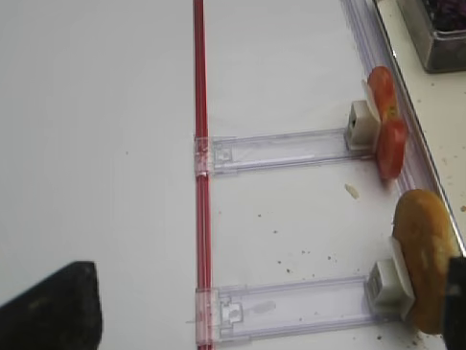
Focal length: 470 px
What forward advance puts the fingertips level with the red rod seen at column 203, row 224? 9.2 inches.
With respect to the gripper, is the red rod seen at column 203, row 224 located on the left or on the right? Left.
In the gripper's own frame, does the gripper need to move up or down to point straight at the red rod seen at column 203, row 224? Down.
